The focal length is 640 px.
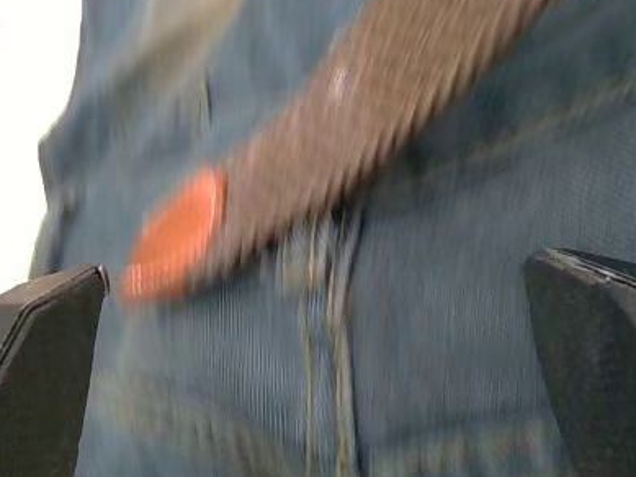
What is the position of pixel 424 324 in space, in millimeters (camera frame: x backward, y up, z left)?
(-117, -15, -19)

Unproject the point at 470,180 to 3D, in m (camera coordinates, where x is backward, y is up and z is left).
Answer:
(-0.117, 0.011, -0.027)

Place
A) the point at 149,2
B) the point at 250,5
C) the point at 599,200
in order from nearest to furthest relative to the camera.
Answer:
the point at 599,200 < the point at 250,5 < the point at 149,2

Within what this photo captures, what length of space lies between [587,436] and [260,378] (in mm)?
72

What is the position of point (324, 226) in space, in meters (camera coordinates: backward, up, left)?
(-0.133, 0.003, -0.001)

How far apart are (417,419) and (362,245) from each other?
3.4cm

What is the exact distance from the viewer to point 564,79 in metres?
0.110

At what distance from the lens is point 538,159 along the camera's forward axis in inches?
4.40

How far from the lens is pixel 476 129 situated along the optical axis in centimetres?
12.0

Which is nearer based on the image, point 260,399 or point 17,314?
point 17,314

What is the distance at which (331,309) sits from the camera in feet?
0.418

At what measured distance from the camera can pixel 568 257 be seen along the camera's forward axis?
9.1 centimetres

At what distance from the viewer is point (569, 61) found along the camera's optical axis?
11.0 cm

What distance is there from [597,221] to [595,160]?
0.034ft

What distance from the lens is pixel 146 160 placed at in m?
0.255

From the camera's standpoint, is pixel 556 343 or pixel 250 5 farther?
pixel 250 5

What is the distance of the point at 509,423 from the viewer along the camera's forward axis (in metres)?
0.101

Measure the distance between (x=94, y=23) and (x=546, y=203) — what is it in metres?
0.384

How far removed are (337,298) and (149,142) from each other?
16.1cm

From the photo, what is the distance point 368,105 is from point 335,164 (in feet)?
0.043

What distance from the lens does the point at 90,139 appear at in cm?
32.0

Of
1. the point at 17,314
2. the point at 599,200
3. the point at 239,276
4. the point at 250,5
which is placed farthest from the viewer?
the point at 250,5
